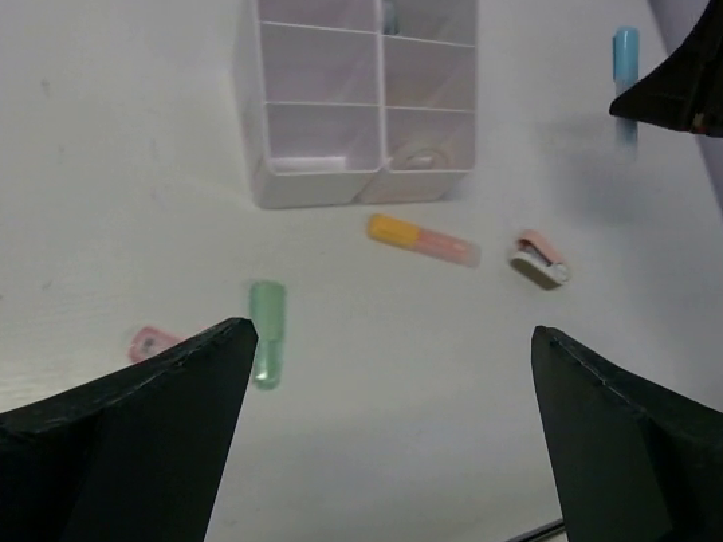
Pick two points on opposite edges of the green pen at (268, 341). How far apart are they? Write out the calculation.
Physical span: about 8.4 cm
Endpoints: (268, 282), (268, 389)
Span in pixels = 389 - 282 = 107 px
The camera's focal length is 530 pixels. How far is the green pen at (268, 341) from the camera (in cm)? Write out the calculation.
Depth = focal length * physical span / span in pixels = 530 * 8.4 / 107 = 41.6 cm
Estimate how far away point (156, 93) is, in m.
0.43
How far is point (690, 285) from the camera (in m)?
0.67
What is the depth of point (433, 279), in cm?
50.6
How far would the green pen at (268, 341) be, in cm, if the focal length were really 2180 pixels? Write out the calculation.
Depth = focal length * physical span / span in pixels = 2180 * 8.4 / 107 = 171.1 cm
